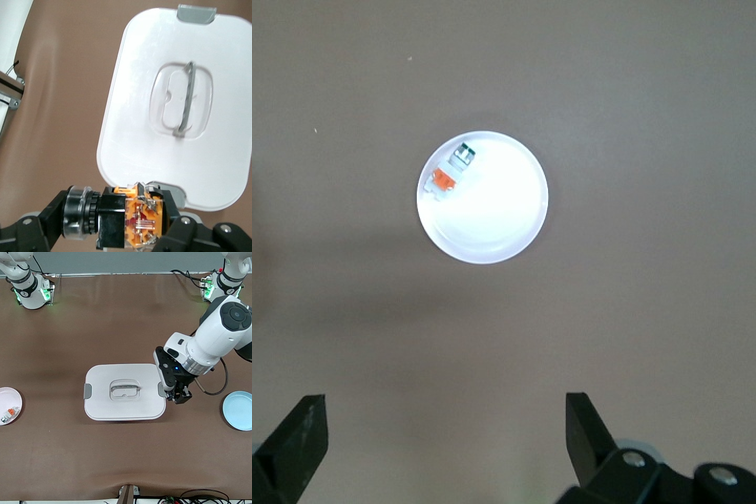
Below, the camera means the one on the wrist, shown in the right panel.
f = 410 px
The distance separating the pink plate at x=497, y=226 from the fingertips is 44.1 centimetres.
